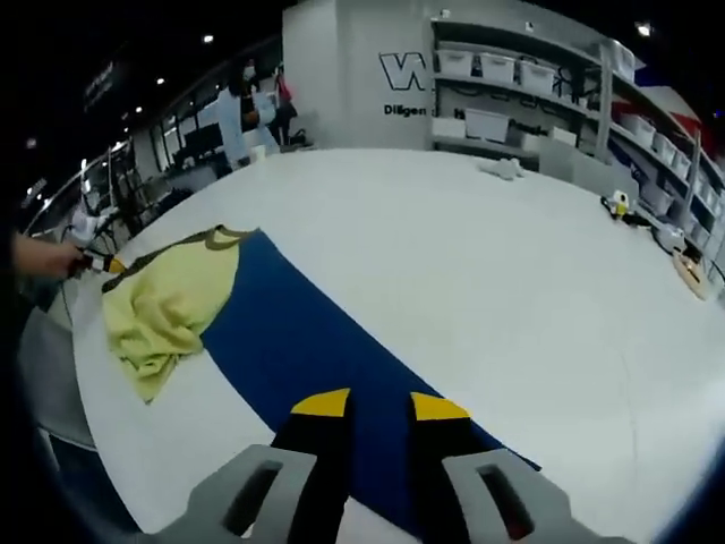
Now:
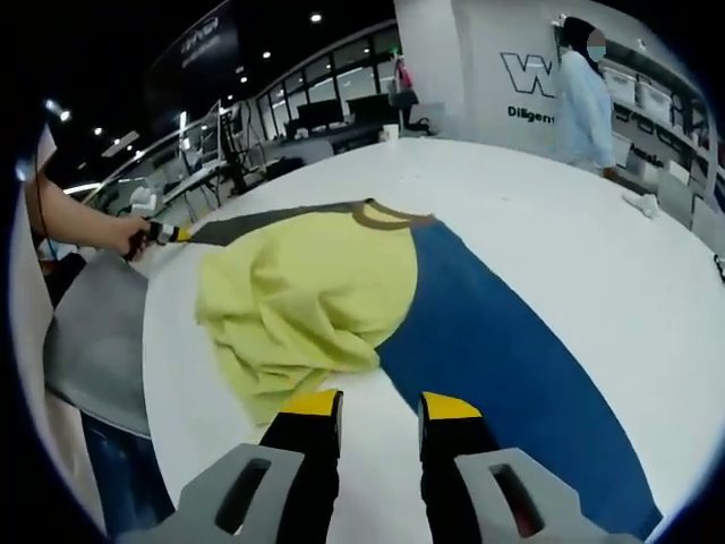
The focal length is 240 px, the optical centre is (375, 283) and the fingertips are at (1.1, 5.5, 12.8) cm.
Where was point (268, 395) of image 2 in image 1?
[145, 378]
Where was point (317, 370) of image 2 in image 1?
[170, 355]
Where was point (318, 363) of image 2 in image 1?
[168, 350]
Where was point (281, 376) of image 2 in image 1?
[152, 364]
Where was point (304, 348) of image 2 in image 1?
[160, 343]
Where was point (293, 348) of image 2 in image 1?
[154, 344]
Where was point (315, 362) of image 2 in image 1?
[166, 350]
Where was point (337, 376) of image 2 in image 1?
[182, 359]
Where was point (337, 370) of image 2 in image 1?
[180, 353]
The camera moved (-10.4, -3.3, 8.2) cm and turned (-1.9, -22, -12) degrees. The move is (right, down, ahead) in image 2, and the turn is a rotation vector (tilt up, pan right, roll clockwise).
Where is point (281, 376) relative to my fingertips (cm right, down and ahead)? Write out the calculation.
Same point in image 1: (152, 364)
Lens distortion: large, but it mostly cancels out here
Corrected for the turn = (152, 364) rotated by (1.9, 22, 12) degrees = (276, 310)
Parallax in y = 310 − 376 = -66 px
Pixels from centre = 310 − 283 = 27 px
Depth = (focal length × move down − pixels from centre × move ahead) ÷ parallax = (240 × (-3.3) − 27 × 8.2) ÷ (-66) = (-792 − 221.4) ÷ (-66) = -1013.4 ÷ (-66) = 15.4 cm
Right of the camera ≈ -6.7 cm
Down from the camera ≈ 6.7 cm
From the fingertips = (right, down, depth) − fingertips = (-6.7, 6.7, 15.4) − (1.1, 5.5, 12.8) = (-7.8, 1.2, 2.6) cm
Between the fingers? no
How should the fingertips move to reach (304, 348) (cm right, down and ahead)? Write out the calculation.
Same point in image 1: (160, 343)
Lens distortion: large, but it mostly cancels out here
Corrected for the turn = (160, 343) rotated by (1.9, 22, 12) degrees = (284, 295)
Parallax in y = 295 − 348 = -53 px
Pixels from centre = 295 − 283 = 12 px
Depth = (focal length × move down − pixels from centre × move ahead) ÷ parallax = (240 × (-3.3) − 12 × 8.2) ÷ (-53) = (-792 − 98.4) ÷ (-53) = -890.4 ÷ (-53) = 16.8 cm
Right of the camera ≈ -5.3 cm
Down from the camera ≈ 4.8 cm
From the fingertips = (right, down, depth) − fingertips = (-5.3, 4.8, 16.8) − (1.1, 5.5, 12.8) = (-6.4, -0.7, 4.0) cm
Between the fingers? no
